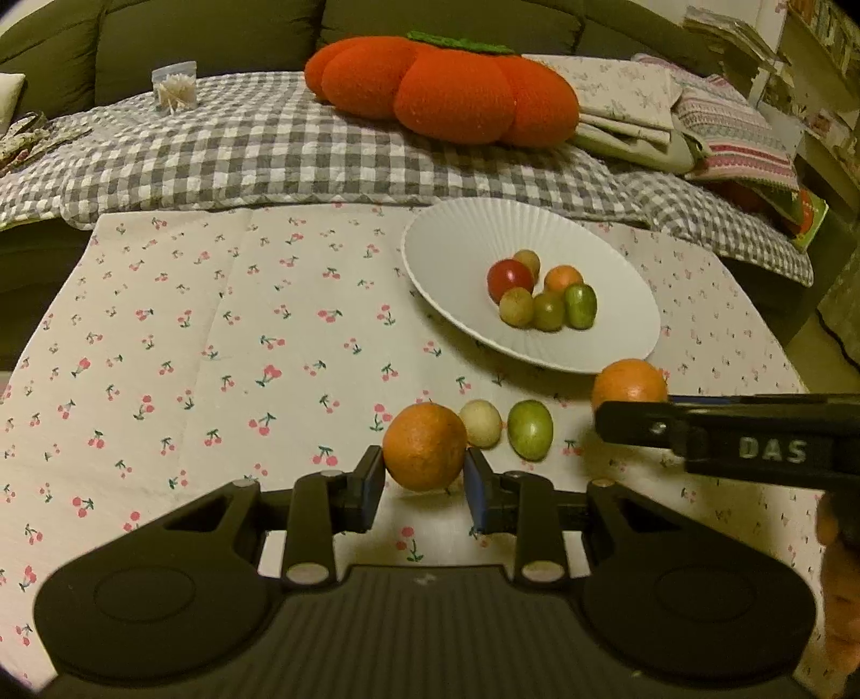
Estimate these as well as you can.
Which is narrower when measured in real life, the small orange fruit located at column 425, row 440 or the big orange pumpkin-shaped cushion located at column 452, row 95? small orange fruit
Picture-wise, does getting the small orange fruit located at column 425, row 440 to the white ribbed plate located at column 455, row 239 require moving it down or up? up
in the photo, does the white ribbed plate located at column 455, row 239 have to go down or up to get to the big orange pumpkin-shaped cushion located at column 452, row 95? up
